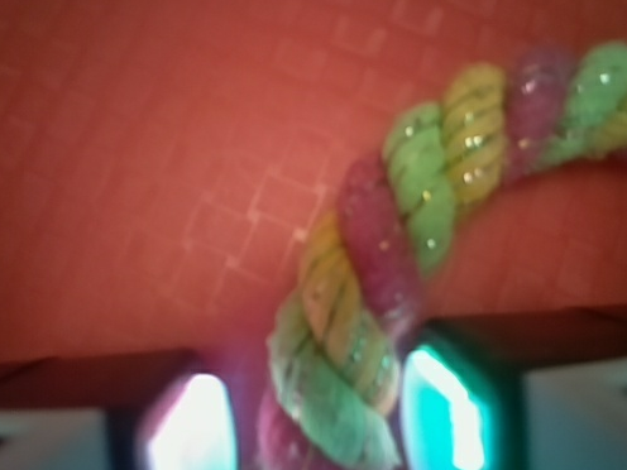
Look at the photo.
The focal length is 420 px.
Estimate the camera's range to pixel column 43, row 220.
A: 2.6 inches B: 0.3 inches C: 0.6 inches D: 1.3 inches
A: 2.6 inches
What's the spatial distance between pixel column 180, row 247 and pixel column 43, row 220?
A: 0.9 inches B: 1.7 inches
A: 0.9 inches
What depth does the camera see pixel column 183, row 211 at?
A: 4.4 inches B: 1.6 inches C: 1.0 inches D: 2.6 inches
D: 2.6 inches
Tell me the distance between the camera and pixel column 367, row 13.
A: 2.8 inches B: 4.1 inches C: 6.0 inches D: 1.9 inches
A: 2.8 inches
How far does the camera sit from pixel column 580, row 48?
A: 2.8 inches B: 0.9 inches C: 4.9 inches D: 1.6 inches
A: 2.8 inches
